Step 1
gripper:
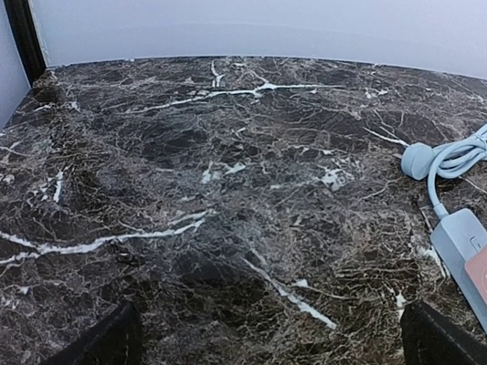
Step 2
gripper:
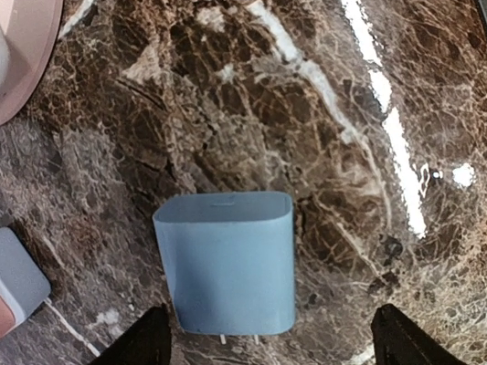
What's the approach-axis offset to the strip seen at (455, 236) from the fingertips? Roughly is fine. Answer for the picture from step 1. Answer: Roughly 4 inches.
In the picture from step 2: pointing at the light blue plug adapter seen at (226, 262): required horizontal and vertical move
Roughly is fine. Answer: Just 1 inch left and 1 inch up.
